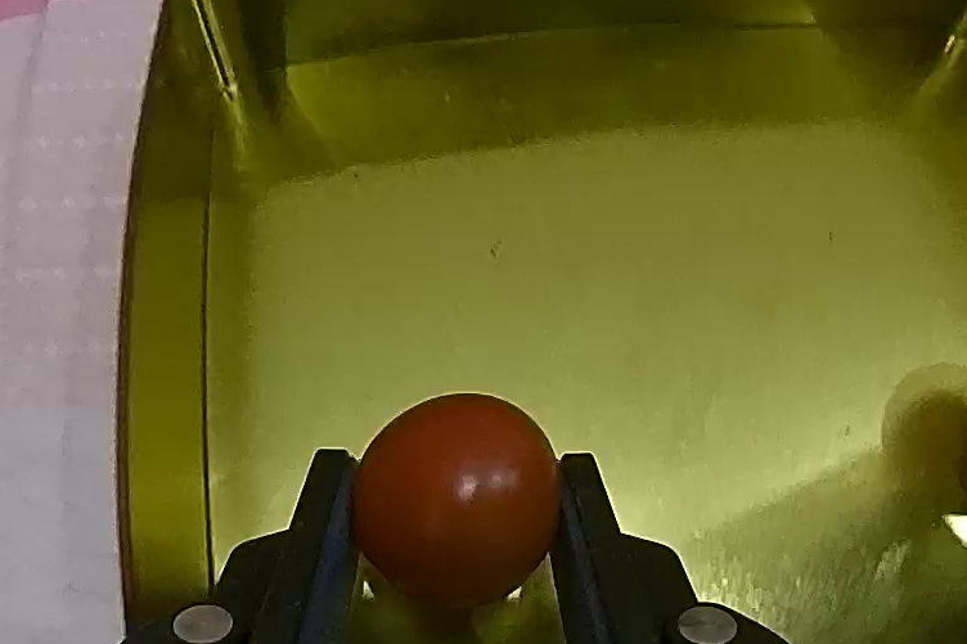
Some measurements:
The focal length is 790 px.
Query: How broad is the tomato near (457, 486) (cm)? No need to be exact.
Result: 3 cm
